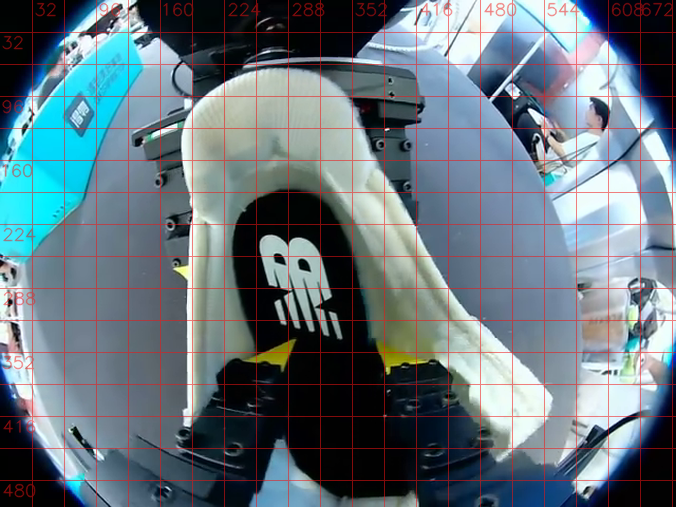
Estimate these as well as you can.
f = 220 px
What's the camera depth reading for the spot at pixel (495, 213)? Roughly 18.8 cm.
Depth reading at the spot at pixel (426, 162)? I'd say 18.7 cm.
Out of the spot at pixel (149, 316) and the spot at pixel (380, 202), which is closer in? The spot at pixel (380, 202) sits closer.
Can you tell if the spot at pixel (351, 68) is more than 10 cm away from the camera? No
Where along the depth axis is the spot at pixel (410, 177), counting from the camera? Approximately 9.8 cm.
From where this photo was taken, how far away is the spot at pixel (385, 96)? That's 7.1 cm.
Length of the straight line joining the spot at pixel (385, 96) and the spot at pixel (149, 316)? It's about 20.0 cm.
